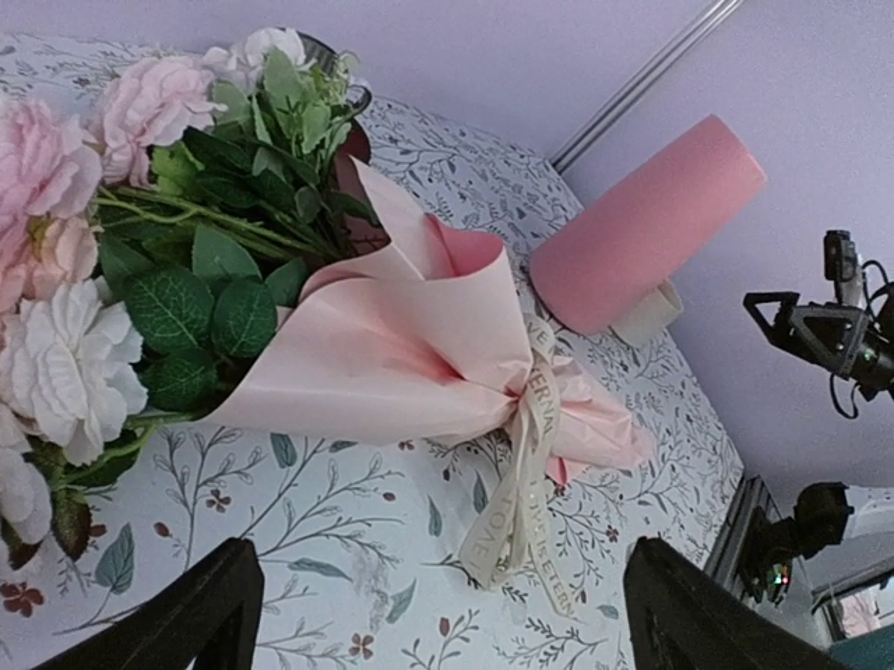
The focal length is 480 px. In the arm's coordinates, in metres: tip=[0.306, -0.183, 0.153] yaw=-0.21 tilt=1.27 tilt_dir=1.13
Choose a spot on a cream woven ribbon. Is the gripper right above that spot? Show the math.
Cream woven ribbon: at (507, 536)
Where the gripper would land: (253, 617)
Gap right in the image: about 0.138 m
Gap up in the image: about 0.066 m
Image right, in the arm's axes = (cos(yaw), sin(yaw)) = (cos(-0.21), sin(-0.21)) = (0.978, -0.208)
Image up, in the arm's axes = (-sin(yaw), cos(yaw)) = (0.208, 0.978)
Move = gap right * image right + gap up * image up = 0.138 * (0.978, -0.208) + 0.066 * (0.208, 0.978) = (0.149, 0.036) m
New position = tip + move = (0.306, -0.183) + (0.149, 0.036) = (0.455, -0.147) m
Distance to move = sqrt(0.149^2 + 0.036^2) = 0.153 m
Lined up (within 0.02 m)? 0.153 >= 0.02, so no
